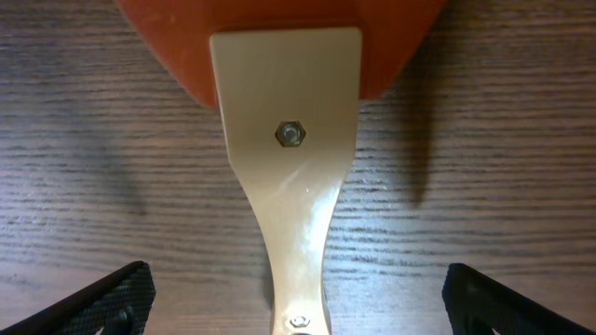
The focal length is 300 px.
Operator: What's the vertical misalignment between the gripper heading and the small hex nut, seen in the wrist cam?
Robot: 1.8in up
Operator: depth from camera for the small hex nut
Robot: 3.0in
